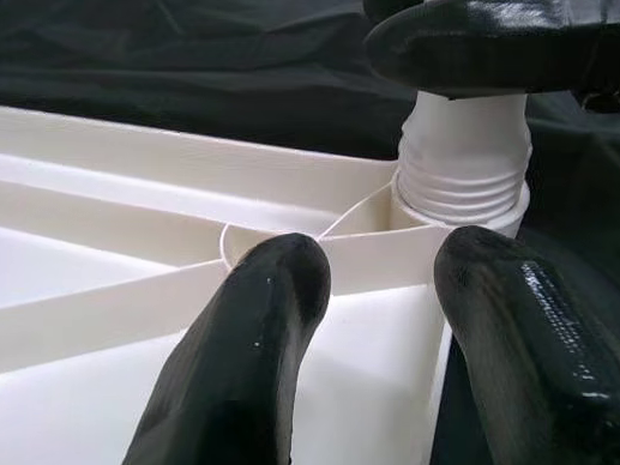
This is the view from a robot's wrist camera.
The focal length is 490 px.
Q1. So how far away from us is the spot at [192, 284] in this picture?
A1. 7.0 inches from the camera.

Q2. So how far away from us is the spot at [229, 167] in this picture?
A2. 9.4 inches from the camera.

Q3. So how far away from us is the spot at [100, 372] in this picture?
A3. 6.9 inches from the camera.

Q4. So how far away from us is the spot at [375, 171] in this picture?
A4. 8.3 inches from the camera.

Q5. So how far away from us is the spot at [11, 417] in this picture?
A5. 6.2 inches from the camera.

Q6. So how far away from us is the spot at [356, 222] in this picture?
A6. 8.0 inches from the camera.

